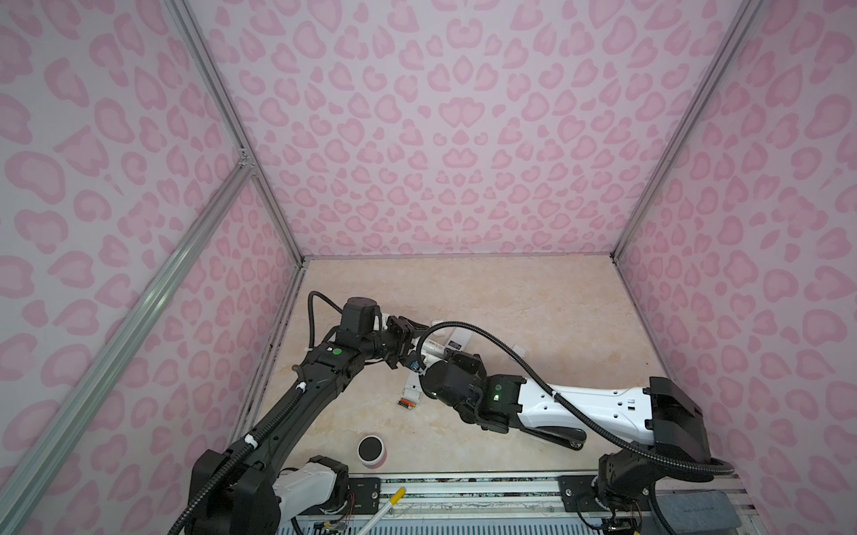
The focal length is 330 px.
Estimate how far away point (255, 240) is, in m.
1.006
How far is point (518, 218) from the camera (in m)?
1.145
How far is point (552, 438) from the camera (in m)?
0.829
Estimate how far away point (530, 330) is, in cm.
103.4
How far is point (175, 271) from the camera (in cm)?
66.1
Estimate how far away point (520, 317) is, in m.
1.058
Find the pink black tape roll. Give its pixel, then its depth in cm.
(371, 450), 76.6 cm
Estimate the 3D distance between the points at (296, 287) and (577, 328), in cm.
95.0
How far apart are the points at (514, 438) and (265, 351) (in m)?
0.774
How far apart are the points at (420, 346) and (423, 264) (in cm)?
47.4
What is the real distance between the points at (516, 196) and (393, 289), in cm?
50.9
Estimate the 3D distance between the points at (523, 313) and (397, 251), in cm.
50.9
